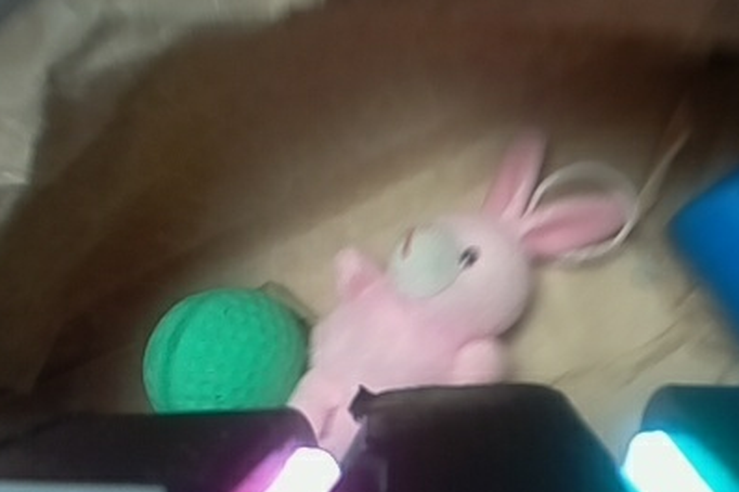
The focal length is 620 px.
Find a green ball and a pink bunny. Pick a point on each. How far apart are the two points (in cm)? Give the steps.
Green ball: pixel (225, 351), depth ≈ 15.7 cm
Pink bunny: pixel (440, 297), depth ≈ 15.9 cm
Difference across the image ≈ 5.7 cm
Depth difference = 15.9 − 15.7 = 0.2 cm
Distance = √(difference across the image² + depth difference²) = √(5.7² + 0.2²) = 5.7 cm
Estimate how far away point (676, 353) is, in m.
0.180
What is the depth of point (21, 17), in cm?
10.6
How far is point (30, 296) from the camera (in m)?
0.155
